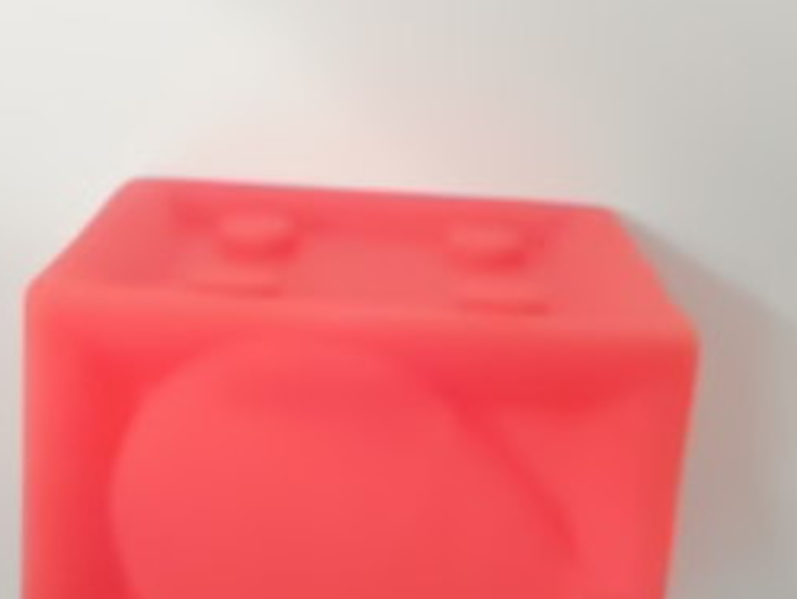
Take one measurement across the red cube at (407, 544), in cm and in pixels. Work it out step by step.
Physical size ≈ 5.3 cm
Opposite edges: (27, 522), (666, 559)
Size in pixels = √((666 − 27)² + (559 − 522)²) = 640 px
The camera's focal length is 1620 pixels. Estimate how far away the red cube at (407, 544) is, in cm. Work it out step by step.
Distance = focal length × physical size / size in pixels = 1620 × 5.3 / 640 = 13.4 cm
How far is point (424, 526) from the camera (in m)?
0.14
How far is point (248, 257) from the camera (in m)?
0.14
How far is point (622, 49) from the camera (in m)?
0.17
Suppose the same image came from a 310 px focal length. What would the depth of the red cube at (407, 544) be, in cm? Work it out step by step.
Distance = focal length × physical size / size in pixels = 310 × 5.3 / 640 = 2.6 cm
